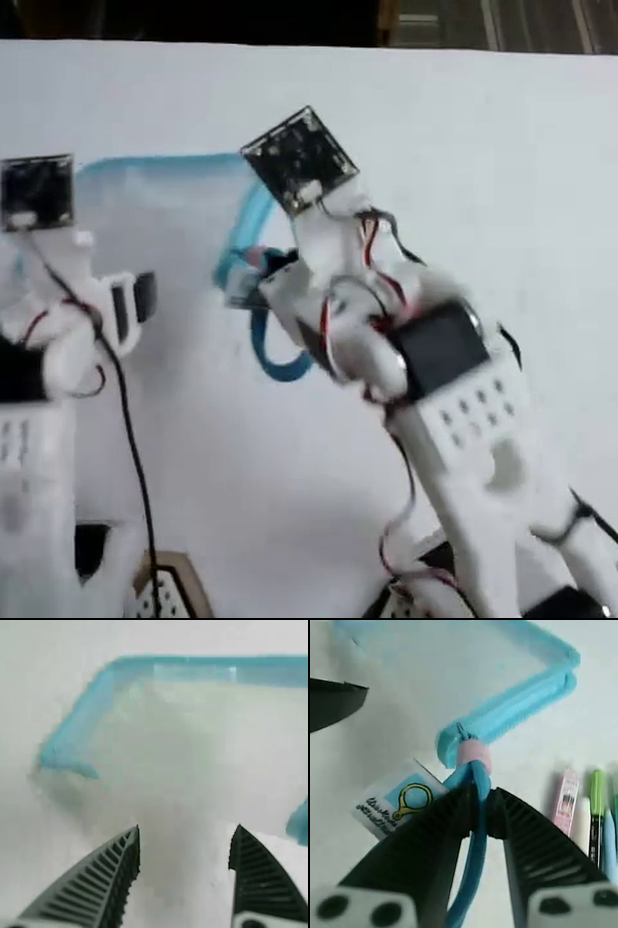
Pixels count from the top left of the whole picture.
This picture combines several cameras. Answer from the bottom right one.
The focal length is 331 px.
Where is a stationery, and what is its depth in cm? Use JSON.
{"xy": [595, 811], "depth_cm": 29.8}
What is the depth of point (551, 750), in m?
0.318
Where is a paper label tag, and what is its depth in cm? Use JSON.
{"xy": [397, 803], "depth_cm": 12.9}
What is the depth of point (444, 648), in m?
0.338
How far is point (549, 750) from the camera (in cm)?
31.8
